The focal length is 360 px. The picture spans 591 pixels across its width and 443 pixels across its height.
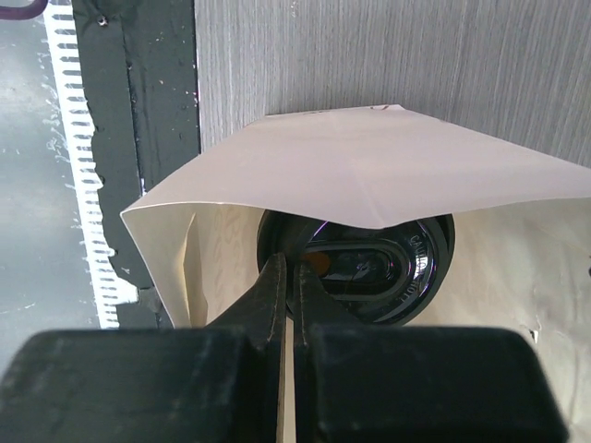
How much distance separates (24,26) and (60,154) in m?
0.110

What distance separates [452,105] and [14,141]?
411 millimetres

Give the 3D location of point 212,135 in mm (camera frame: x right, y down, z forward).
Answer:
(-78, -80, 336)

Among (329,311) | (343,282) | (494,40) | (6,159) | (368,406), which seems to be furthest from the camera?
(6,159)

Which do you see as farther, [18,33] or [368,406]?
[18,33]

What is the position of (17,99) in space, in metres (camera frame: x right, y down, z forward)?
(-0.257, -0.112, 0.329)

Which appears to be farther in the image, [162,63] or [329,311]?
[162,63]

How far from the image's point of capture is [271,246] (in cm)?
15.1

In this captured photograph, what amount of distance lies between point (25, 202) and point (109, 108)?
0.461 feet

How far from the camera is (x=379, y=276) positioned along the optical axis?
0.501 feet

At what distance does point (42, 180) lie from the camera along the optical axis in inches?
14.00

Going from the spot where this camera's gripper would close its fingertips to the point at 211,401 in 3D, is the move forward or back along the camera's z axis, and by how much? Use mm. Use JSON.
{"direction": "back", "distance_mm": 119}

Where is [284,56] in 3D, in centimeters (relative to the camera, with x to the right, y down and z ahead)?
(-1.0, -14.2, 31.0)

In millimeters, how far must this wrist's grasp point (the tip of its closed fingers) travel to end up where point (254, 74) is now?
225

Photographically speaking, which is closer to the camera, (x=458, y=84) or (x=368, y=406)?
(x=368, y=406)

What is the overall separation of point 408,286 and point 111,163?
309mm

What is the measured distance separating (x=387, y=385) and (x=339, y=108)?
0.316 metres

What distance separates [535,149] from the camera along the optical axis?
0.329m

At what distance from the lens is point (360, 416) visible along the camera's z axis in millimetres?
29

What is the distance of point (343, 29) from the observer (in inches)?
11.84

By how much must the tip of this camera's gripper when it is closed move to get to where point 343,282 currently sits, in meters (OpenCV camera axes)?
(0.023, 0.008, 0.006)

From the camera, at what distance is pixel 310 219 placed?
13.7 centimetres

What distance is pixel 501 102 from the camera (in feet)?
1.037

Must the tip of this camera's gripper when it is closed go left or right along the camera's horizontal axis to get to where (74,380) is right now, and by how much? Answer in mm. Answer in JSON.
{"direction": "left", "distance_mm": 16}

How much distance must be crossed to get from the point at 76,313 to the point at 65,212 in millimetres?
124

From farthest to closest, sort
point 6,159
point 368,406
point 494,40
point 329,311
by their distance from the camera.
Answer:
point 6,159, point 494,40, point 329,311, point 368,406

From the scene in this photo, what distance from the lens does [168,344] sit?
3.3cm
